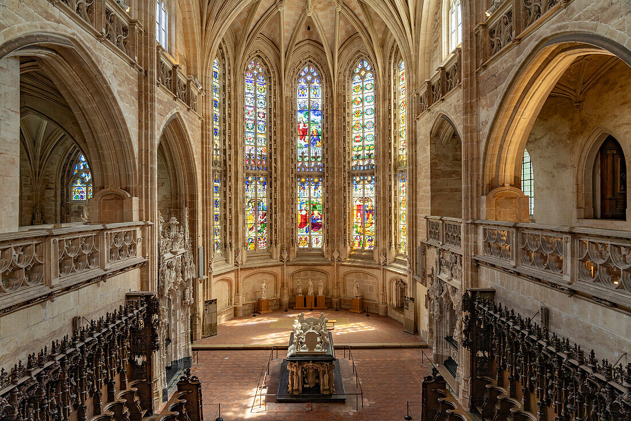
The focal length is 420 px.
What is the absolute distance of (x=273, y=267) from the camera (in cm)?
2069

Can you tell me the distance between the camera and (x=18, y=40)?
6156mm

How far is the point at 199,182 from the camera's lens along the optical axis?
15.7 metres

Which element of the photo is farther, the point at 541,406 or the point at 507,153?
the point at 507,153

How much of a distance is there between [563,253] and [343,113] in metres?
15.6

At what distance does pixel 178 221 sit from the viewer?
15.1m

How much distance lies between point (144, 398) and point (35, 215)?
13.2 meters

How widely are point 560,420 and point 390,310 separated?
1319 cm

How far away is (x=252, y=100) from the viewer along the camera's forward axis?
67.2 feet

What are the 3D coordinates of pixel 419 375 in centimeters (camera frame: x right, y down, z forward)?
(303, 480, 1232)

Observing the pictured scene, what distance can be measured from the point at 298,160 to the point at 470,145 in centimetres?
1210

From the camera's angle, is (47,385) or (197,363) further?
(197,363)

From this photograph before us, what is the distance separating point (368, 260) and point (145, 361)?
12.4 metres

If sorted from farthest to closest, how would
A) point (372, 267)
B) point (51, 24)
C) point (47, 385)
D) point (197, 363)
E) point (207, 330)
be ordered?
point (372, 267)
point (207, 330)
point (197, 363)
point (51, 24)
point (47, 385)

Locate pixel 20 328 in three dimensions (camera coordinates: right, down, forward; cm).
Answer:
(-402, 161, 577)

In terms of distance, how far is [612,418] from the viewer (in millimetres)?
4992

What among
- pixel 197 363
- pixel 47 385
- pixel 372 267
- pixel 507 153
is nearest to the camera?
pixel 47 385

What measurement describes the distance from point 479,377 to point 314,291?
1238cm

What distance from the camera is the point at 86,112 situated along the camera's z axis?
9156mm

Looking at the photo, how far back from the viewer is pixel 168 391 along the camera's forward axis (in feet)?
37.6

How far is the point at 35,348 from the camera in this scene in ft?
20.2

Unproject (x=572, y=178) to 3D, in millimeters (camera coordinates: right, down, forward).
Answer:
(7159, -902, 11789)

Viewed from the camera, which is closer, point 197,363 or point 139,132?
point 139,132
